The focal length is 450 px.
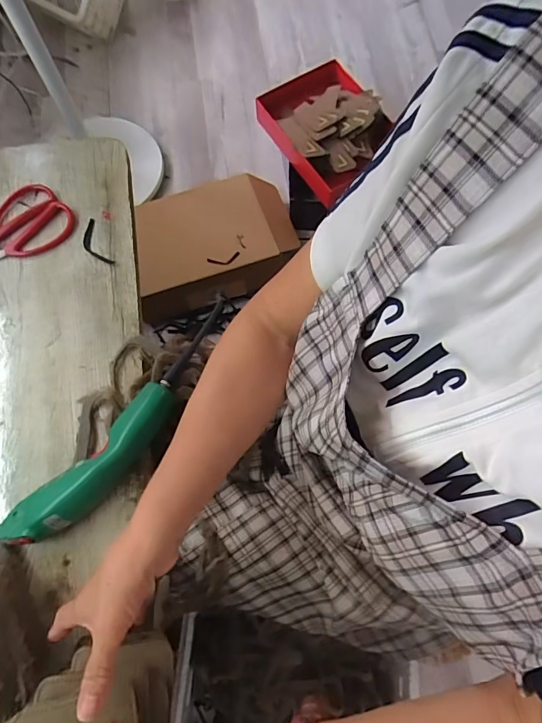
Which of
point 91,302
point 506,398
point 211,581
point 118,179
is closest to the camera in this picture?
point 506,398

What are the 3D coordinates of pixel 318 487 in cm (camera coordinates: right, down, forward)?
(4.6, 12.3, 44.1)

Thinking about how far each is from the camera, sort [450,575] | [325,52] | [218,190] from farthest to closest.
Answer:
1. [325,52]
2. [218,190]
3. [450,575]

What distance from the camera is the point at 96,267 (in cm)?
58.3

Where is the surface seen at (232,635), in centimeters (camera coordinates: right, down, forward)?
(-6.1, 43.3, 71.3)

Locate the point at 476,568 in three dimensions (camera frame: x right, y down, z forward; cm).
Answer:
(11.4, 11.5, 25.1)

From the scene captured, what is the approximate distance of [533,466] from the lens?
21.3 cm

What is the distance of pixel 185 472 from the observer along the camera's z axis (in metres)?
0.369

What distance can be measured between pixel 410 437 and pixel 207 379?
7.33 inches

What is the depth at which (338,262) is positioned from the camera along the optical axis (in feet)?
1.037

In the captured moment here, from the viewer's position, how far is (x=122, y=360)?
54.3 centimetres

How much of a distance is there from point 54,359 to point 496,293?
49.2cm

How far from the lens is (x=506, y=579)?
0.235 metres

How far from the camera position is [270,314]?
384mm

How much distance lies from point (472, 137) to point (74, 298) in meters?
0.487

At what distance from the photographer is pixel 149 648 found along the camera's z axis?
405 mm

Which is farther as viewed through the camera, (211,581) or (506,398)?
(211,581)

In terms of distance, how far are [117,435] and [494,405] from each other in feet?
1.210

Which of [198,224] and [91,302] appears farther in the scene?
[198,224]

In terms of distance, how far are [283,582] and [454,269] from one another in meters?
0.397

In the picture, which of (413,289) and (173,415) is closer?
(413,289)

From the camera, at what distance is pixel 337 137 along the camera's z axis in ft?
3.353

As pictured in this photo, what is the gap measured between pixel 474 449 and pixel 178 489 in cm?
23.0
